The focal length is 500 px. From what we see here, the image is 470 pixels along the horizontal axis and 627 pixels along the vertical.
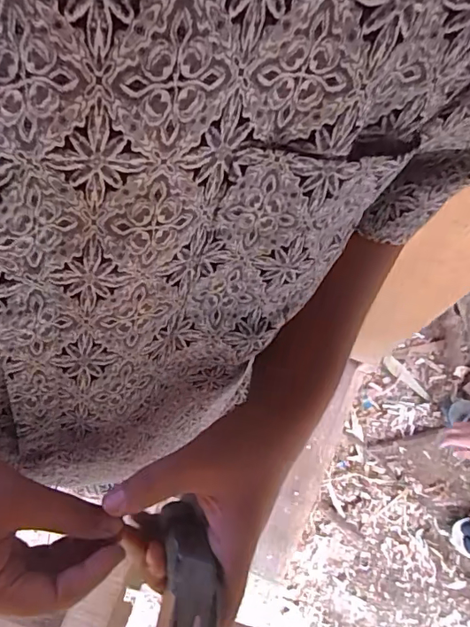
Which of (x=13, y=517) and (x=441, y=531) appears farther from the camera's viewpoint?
(x=441, y=531)

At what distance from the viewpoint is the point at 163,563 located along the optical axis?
27.6 centimetres

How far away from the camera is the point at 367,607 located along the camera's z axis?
1.188 meters

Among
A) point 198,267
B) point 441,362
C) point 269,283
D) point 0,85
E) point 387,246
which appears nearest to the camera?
point 0,85

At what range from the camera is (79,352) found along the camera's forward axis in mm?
244

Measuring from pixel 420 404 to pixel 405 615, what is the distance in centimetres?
53.9

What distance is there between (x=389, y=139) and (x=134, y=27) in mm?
127

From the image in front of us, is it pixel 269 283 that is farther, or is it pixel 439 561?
pixel 439 561

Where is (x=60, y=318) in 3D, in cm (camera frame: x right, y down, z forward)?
(-8.2, 0.3, 22.8)

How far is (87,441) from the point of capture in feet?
0.974

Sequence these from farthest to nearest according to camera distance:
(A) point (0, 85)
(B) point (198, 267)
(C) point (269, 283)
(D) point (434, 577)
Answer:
(D) point (434, 577), (C) point (269, 283), (B) point (198, 267), (A) point (0, 85)

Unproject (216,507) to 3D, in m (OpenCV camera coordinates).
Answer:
(-0.011, 0.115, 0.281)

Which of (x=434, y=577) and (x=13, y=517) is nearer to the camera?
(x=13, y=517)

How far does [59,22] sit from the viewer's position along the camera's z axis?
0.154 metres

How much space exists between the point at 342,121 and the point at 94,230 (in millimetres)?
102

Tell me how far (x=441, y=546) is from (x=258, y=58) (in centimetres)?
135.3

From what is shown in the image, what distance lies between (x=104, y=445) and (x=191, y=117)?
207mm

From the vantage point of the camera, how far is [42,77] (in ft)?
0.528

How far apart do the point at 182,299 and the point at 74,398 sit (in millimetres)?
82

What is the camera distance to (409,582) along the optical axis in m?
1.210

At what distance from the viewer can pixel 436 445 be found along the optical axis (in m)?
1.316

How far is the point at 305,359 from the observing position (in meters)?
0.332

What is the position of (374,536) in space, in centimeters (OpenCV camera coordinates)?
(35.0, 56.5, 122.6)
